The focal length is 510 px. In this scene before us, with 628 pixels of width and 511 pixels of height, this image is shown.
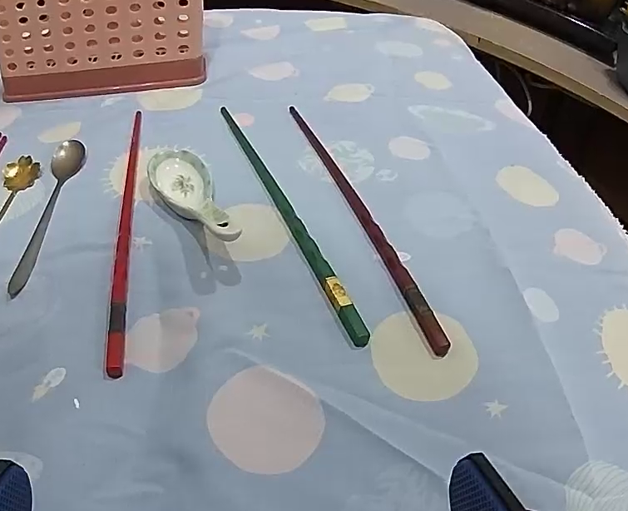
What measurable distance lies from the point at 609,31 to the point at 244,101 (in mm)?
673

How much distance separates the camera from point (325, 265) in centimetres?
26.8

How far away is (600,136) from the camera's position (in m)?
0.674

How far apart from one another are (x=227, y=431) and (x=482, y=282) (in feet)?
0.522

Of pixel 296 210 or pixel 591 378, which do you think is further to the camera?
pixel 296 210

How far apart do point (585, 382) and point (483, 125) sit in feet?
0.807

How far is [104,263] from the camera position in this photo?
0.857 feet

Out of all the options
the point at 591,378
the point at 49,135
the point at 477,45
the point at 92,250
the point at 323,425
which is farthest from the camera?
the point at 477,45

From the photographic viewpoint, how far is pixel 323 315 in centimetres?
24.9

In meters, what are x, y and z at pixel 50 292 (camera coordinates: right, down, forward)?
(-0.135, 0.017, 0.242)

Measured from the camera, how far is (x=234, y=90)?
0.421m

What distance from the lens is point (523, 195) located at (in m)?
0.342

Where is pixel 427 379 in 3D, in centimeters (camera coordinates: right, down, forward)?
(5.2, 5.4, 22.4)

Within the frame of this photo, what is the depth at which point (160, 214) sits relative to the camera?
29.7 cm

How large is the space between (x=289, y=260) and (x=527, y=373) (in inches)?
5.34

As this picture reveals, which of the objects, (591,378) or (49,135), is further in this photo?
(49,135)

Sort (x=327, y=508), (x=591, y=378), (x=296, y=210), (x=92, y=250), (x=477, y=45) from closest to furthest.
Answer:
1. (x=327, y=508)
2. (x=591, y=378)
3. (x=92, y=250)
4. (x=296, y=210)
5. (x=477, y=45)

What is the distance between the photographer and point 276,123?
38.3 centimetres

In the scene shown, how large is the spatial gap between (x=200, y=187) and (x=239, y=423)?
0.539ft

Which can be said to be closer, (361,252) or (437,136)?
(361,252)

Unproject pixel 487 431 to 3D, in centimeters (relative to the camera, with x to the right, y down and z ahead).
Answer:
(7.7, 7.3, 20.5)

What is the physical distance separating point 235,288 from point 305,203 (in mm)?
81

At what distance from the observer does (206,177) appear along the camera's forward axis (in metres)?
0.316
